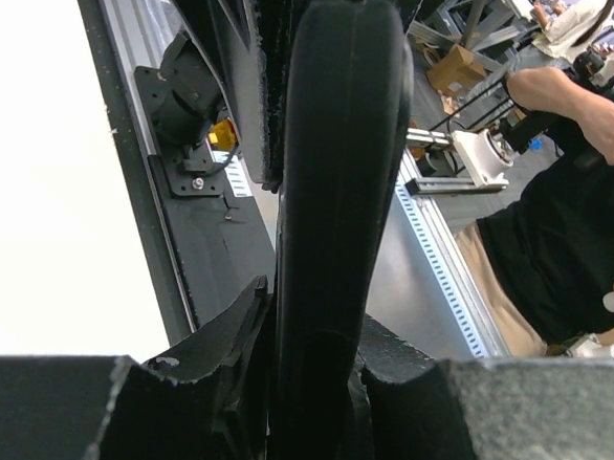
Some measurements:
[request] Looking at this photo, is the point at (194,157) or the point at (442,243) farther from where the picture was taken?
[reply] the point at (442,243)
[request] What's the depth of the point at (8,217) in this frame? [cm] A rough figure will do.
[reply] roughly 36 centimetres
[request] Let me know the depth of the point at (521,248). [cm] A rough figure will do.
[reply] roughly 89 centimetres
[request] i need the depth for the point at (250,271)
[cm] A rough figure will do.
[reply] roughly 51 centimetres
[request] In three-dimensional space, how far apart are the point at (521,248) and the point at (250,271)? [cm] A rough figure will do.
[reply] roughly 65 centimetres
